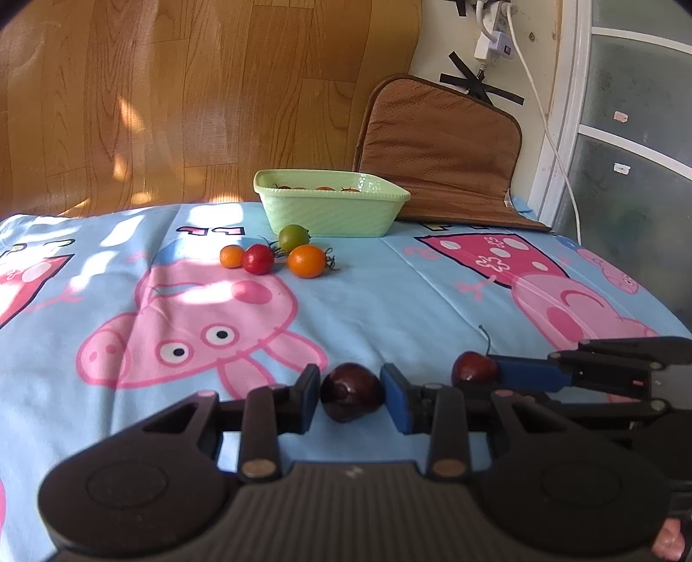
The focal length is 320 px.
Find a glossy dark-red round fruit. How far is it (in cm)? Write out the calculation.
Position in the image: (351, 393)
Opposite edges: (340, 365), (361, 416)
Apparent size = √((361 − 340)² + (416 − 365)²) = 55 px
Real size ≈ 2.5 cm
Distance = focal length × real size ÷ apparent size = 320 × 2.5 ÷ 55 = 14.5 cm
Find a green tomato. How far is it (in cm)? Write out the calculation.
Position in the image: (292, 237)
Opposite edges: (278, 244), (306, 229)
Apparent size = √((306 − 278)² + (244 − 229)²) = 32 px
Real size ≈ 2.9 cm
Distance = focal length × real size ÷ apparent size = 320 × 2.9 ÷ 32 = 29.0 cm
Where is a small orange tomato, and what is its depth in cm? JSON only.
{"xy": [232, 254], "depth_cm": 25.3}
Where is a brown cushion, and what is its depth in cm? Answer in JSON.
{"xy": [431, 139], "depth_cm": 51.9}
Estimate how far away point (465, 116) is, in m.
0.51
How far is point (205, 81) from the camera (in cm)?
35.4
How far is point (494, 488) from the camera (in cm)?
4.8
